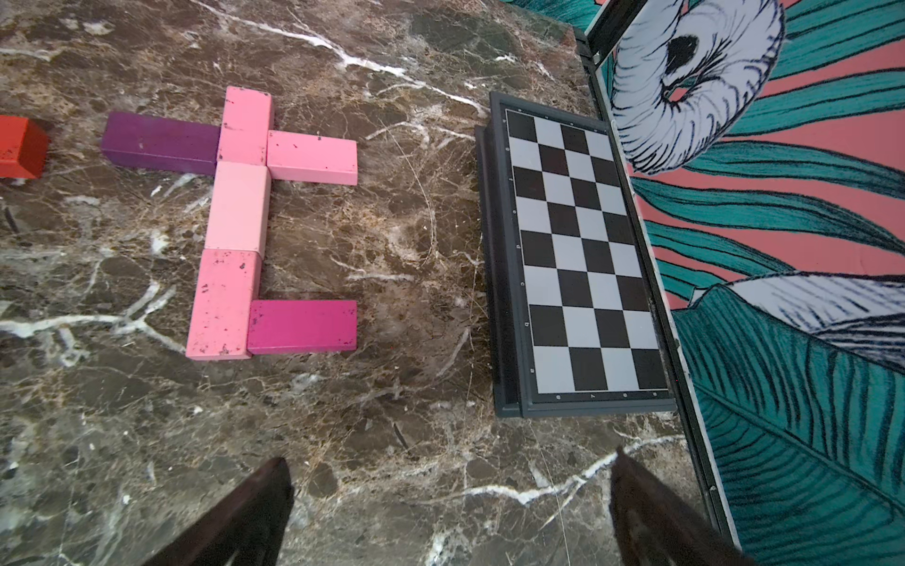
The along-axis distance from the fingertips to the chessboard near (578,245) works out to 17.9 cm.
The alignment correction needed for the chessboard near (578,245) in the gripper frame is 10.1 cm to the right and 0.5 cm up.
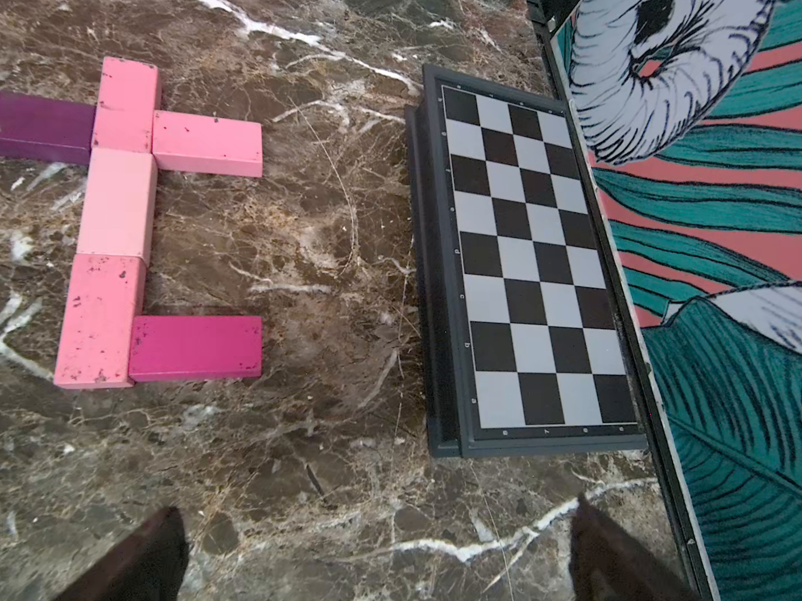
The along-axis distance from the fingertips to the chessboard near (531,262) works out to 17.4 cm.
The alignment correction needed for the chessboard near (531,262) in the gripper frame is 10.0 cm to the right and 0.0 cm up.
